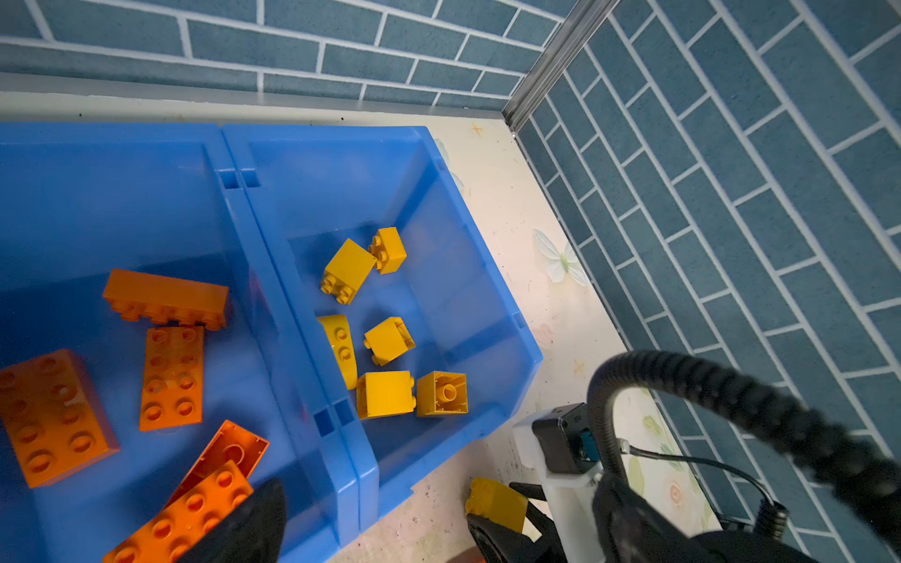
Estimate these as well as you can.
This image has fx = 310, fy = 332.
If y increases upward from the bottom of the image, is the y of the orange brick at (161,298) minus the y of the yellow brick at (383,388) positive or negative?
Positive.

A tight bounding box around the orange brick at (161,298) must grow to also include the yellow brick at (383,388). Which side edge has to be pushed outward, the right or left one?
Right.

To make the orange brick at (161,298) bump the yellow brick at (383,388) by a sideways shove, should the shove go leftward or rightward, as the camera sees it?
Rightward.

